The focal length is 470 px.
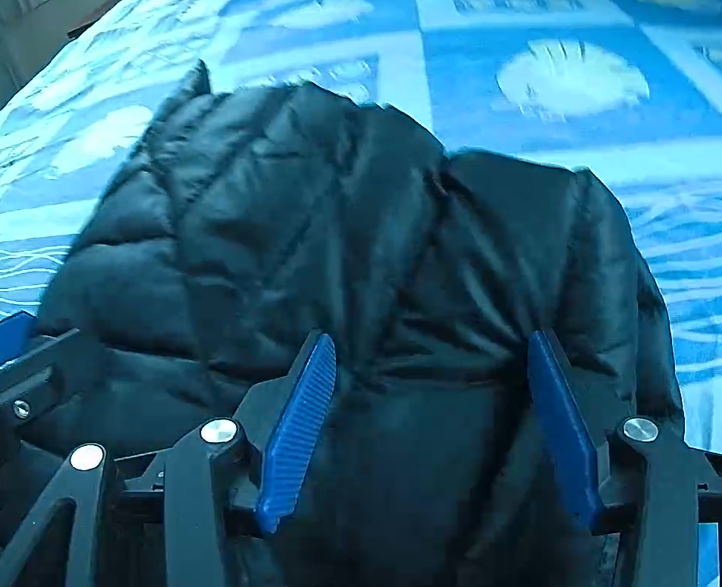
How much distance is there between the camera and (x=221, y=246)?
16.0 centimetres

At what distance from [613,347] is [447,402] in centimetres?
4.7

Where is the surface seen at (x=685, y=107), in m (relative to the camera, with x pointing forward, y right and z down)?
(0.287, 0.259, -0.144)

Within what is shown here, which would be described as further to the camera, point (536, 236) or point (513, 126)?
point (513, 126)

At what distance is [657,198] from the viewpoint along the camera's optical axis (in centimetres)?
24.3

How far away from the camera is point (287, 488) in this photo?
79 mm

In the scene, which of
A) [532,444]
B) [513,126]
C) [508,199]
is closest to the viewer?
[532,444]

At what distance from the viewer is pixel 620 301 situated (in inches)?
4.52

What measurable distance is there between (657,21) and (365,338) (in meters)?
0.519

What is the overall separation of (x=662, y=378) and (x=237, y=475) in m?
0.118

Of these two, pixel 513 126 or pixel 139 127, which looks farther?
pixel 139 127

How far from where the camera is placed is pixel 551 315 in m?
0.120

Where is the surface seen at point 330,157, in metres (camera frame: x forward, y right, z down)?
(0.167, -0.012, -0.049)

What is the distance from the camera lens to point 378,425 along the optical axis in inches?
4.94

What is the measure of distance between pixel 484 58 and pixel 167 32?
0.575 m

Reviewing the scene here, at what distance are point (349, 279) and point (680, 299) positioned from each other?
0.586 ft

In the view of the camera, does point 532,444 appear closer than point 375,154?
Yes

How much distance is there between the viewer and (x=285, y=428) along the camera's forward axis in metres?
0.084

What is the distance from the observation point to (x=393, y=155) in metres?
0.160

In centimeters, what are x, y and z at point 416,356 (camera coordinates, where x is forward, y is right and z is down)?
(13.1, 1.5, 1.8)

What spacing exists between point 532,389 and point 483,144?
243 millimetres

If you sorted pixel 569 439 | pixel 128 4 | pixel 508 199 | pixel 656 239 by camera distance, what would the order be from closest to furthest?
pixel 569 439 → pixel 508 199 → pixel 656 239 → pixel 128 4

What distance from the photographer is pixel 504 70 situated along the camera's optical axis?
14.30 inches
